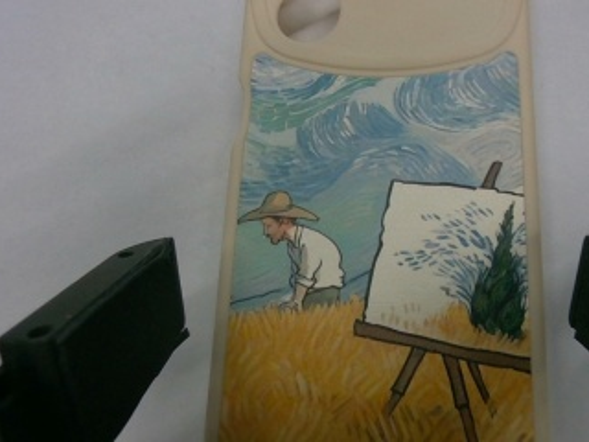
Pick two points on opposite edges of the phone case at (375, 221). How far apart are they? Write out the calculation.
Real span ≈ 8.6 cm
Opposite edges: (225, 221), (538, 221)
Apparent span = 538 - 225 = 313 px
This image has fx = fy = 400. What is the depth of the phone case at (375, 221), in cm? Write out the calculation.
Depth = focal length * real span / apparent span = 400 * 8.6 / 313 = 11.0 cm
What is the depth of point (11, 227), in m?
0.12
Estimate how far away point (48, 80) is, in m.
0.13
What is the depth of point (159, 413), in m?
0.10
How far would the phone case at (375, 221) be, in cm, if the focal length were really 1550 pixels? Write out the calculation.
Depth = focal length * real span / apparent span = 1550 * 8.6 / 313 = 42.6 cm
